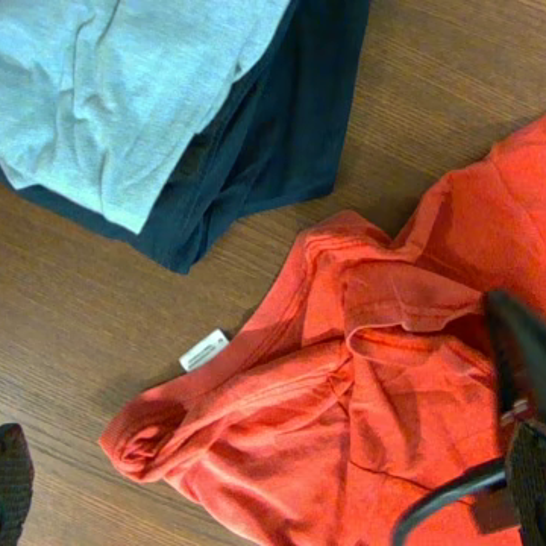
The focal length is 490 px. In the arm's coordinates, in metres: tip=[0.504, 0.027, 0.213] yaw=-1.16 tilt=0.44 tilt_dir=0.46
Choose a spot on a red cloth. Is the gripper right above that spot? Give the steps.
Red cloth: at (334, 416)
Where the gripper would land: (279, 321)
Offset right in the picture ≈ 0.035 m
Offset up in the picture ≈ -0.058 m
Picture right, in the arm's axes = (cos(yaw), sin(yaw)) = (cos(-1.16), sin(-1.16)) = (0.399, -0.917)
Picture up, in the arm's axes = (-sin(yaw), cos(yaw)) = (0.917, 0.399)
Move = offset right * picture right + offset up * picture up = 0.035 * (0.399, -0.917) + (-0.058) * (0.917, 0.399) = (-0.039, -0.055) m
Goal = tip + move = (0.504, 0.027) + (-0.039, -0.055) = (0.465, -0.028) m
Length of the move = sqrt((-0.039)^2 + (-0.055)^2) = 0.067 m
Lined up (within 0.02 m)? 0.067 >= 0.02, so no
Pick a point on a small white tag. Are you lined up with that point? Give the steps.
Small white tag: at (213, 343)
Where the gripper would land: (279, 321)
Offset right in the picture ≈ -0.043 m
Offset up in the picture ≈ -0.015 m
Picture right, in the arm's axes = (cos(yaw), sin(yaw)) = (cos(-1.16), sin(-1.16)) = (0.399, -0.917)
Picture up, in the arm's axes = (-sin(yaw), cos(yaw)) = (0.917, 0.399)
Move = offset right * picture right + offset up * picture up = -0.043 * (0.399, -0.917) + (-0.015) * (0.917, 0.399) = (-0.031, 0.033) m
Goal = tip + move = (0.504, 0.027) + (-0.031, 0.033) = (0.473, 0.060) m
Length of the move = sqrt((-0.031)^2 + 0.033^2) = 0.045 m
Lined up (within 0.02 m)? 0.045 >= 0.02, so no
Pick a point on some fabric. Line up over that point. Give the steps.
Fabric: at (260, 161)
Where the gripper would land: (279, 321)
Offset right in the picture ≈ -0.012 m
Offset up in the picture ≈ 0.095 m
Picture right, in the arm's axes = (cos(yaw), sin(yaw)) = (cos(-1.16), sin(-1.16)) = (0.399, -0.917)
Picture up, in the arm's axes = (-sin(yaw), cos(yaw)) = (0.917, 0.399)
Move = offset right * picture right + offset up * picture up = -0.012 * (0.399, -0.917) + 0.095 * (0.917, 0.399) = (0.082, 0.049) m
Goal = tip + move = (0.504, 0.027) + (0.082, 0.049) = (0.586, 0.076) m
Length of the move = sqrt(0.082^2 + 0.049^2) = 0.096 m
Lined up to begin with (within 0.02 m)? 0.096 >= 0.02, so no
